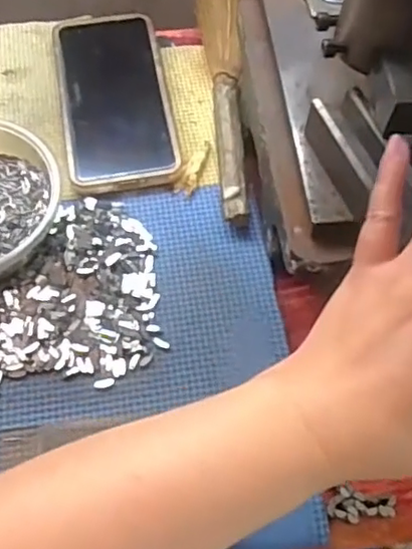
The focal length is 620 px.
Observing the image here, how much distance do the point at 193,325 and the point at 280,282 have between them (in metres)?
0.06

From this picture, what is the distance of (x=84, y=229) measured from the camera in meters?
0.40

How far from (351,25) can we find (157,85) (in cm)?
17.9

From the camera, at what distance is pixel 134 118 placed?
0.45m

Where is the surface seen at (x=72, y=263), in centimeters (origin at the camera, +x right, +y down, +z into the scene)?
(-8.1, -0.7, 38.2)

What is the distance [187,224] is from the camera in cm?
41.6

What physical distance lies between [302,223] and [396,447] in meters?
0.14

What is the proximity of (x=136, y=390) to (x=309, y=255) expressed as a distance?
12.8 centimetres

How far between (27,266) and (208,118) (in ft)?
0.57

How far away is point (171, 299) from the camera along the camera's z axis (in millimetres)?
390

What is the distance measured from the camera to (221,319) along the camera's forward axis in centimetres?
38.7

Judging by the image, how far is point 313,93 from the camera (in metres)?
0.37

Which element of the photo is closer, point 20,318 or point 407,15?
point 407,15

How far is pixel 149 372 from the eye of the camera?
1.209 ft

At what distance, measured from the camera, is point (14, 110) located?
0.46 meters

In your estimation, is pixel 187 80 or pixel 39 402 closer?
pixel 39 402

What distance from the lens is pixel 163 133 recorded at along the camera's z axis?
437 mm

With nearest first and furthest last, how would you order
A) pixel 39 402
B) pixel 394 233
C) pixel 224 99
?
pixel 394 233
pixel 39 402
pixel 224 99

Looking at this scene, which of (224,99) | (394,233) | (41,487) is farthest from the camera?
(224,99)

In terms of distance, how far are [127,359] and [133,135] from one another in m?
0.17

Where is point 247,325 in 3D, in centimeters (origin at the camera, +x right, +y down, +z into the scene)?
(2.6, 3.2, 38.5)

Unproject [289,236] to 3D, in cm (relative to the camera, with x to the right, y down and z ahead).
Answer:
(4.6, -2.1, 34.0)

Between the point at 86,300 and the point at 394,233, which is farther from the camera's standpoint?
the point at 86,300
